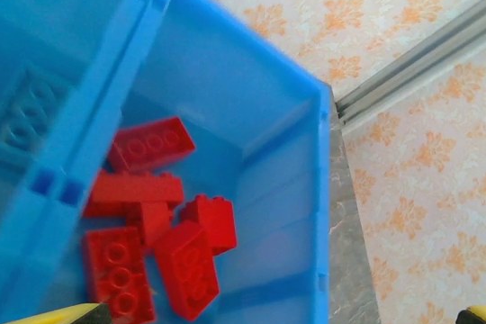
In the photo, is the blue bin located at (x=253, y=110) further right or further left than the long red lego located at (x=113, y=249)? right
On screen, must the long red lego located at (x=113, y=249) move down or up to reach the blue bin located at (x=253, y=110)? up
